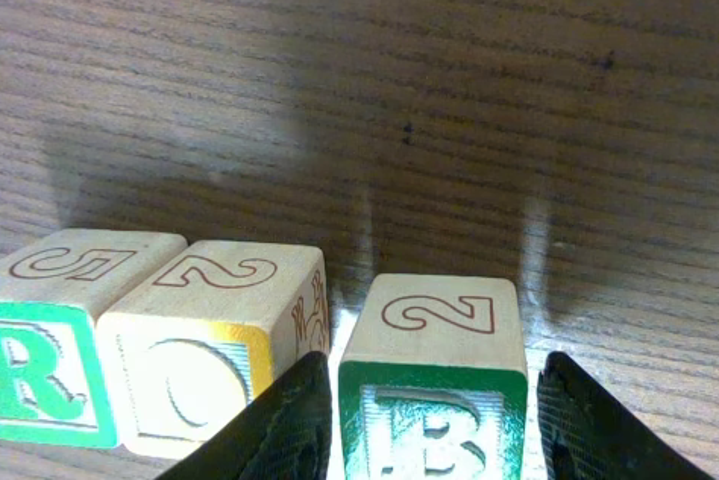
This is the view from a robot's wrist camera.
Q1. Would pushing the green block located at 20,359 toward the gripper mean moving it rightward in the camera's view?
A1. Yes.

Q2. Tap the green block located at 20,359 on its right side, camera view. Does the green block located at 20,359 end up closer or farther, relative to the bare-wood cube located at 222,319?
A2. Farther.

